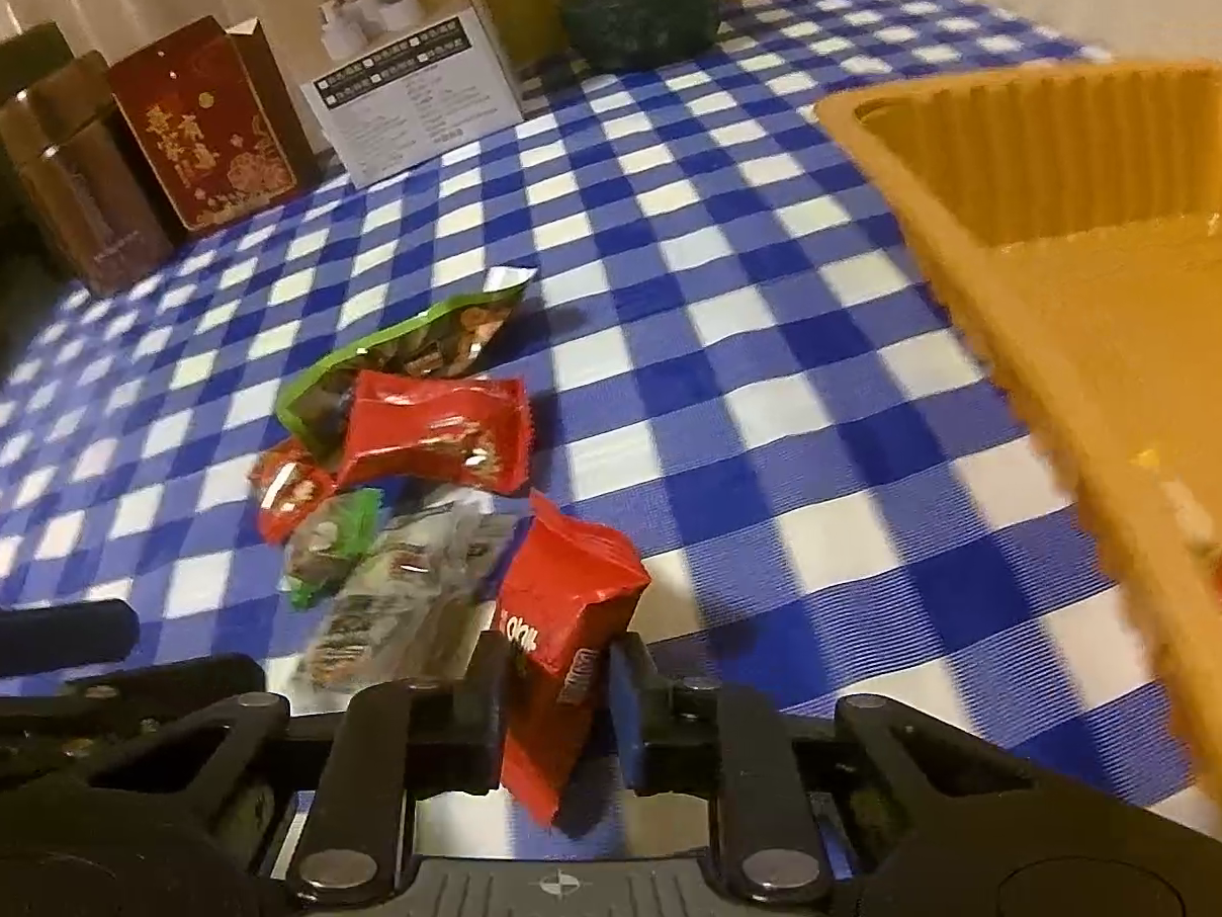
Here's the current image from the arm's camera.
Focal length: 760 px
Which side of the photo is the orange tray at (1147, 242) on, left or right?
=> right
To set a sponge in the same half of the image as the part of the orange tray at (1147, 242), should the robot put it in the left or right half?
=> right
